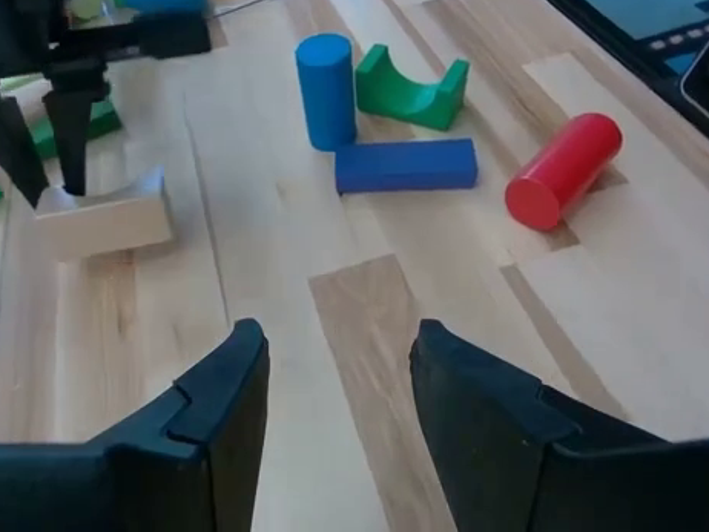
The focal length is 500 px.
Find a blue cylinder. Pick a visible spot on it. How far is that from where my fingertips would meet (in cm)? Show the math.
Where the fingertips would meet: at (337, 347), depth: about 11.0 cm
Blue cylinder: at (323, 54), depth: about 25.6 cm
Forward = object depth - fingertip depth = 25.6 - 11.0 = 14.6 cm
Right of the fingertips: about 0.6 cm
Down from the fingertips: about -12.6 cm
Total distance = sqrt(forward^2 + right^2 + down^2) = sqrt(14.6^2 + 0.6^2 + (-12.6)^2) = 19.3 cm
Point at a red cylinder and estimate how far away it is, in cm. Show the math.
Pixel: (551, 181)
Opposite edges: (518, 219), (607, 118)
Span in pixels = sqrt((607 - 518)^2 + (219 - 118)^2) = 135 px
Real span: about 6.6 cm
Distance = focal length * real span / span in pixels = 500 * 6.6 / 135 = 24.4 cm
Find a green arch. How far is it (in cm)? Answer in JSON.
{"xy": [425, 105], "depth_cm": 29.0}
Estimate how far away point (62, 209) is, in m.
0.242
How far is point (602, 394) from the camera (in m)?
0.199
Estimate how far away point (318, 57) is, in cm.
25.5
